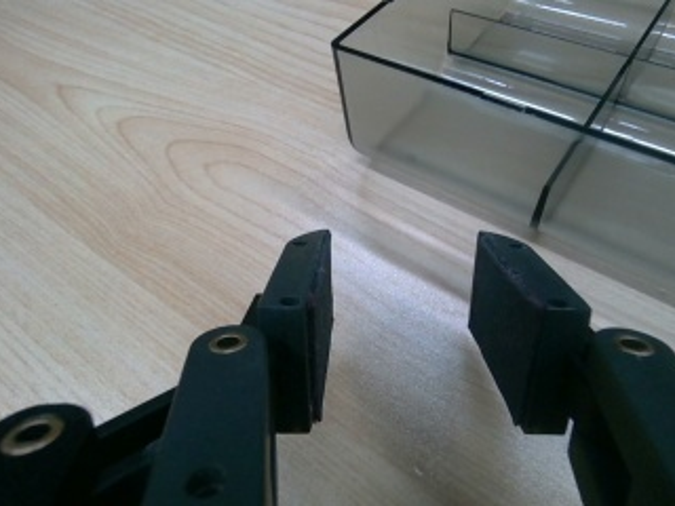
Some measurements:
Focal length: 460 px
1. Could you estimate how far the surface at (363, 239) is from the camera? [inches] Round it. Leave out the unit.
5
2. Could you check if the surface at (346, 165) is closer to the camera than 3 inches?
no
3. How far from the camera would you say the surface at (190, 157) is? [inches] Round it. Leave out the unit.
7
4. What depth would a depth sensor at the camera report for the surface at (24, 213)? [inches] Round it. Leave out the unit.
6
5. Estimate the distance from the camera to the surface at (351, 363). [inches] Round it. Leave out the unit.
5
